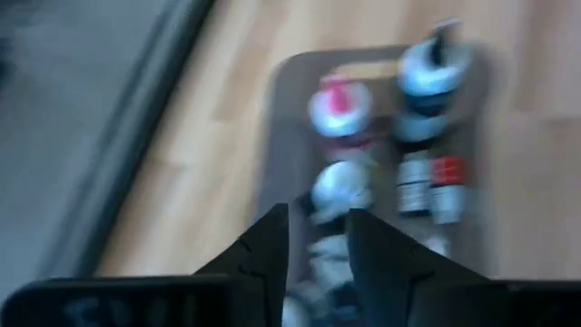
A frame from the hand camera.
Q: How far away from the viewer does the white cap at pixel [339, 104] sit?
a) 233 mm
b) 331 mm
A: a) 233 mm
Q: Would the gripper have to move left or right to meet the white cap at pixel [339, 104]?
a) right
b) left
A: a) right
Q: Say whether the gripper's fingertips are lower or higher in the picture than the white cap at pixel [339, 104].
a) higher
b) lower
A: b) lower
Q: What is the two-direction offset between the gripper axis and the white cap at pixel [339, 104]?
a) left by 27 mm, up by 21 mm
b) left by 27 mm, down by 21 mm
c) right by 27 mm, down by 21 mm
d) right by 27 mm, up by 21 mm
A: d) right by 27 mm, up by 21 mm
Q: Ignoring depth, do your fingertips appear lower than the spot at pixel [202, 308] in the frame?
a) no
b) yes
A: a) no
